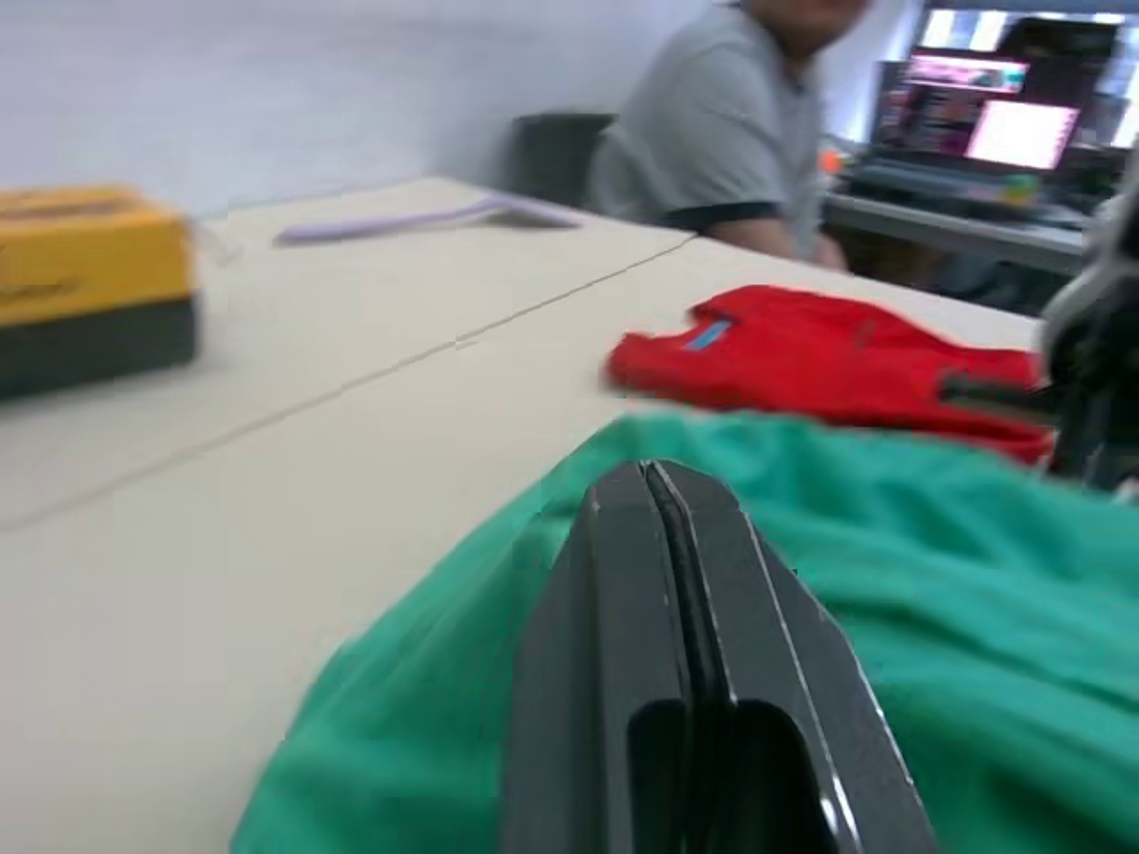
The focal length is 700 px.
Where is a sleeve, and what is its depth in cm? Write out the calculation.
Pixel: (718, 164)
Opposite edges: (658, 145), (773, 133)
Apparent span = sqrt((773 - 658)^2 + (145 - 133)^2) = 116 px
True span: about 15.2 cm
Distance from the camera = focal length * true span / apparent span = 700 * 15.2 / 116 = 91.7 cm
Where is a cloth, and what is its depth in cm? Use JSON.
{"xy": [837, 360], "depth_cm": 45.9}
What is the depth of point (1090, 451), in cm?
25.9
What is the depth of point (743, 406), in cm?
40.2
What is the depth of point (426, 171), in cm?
92.6
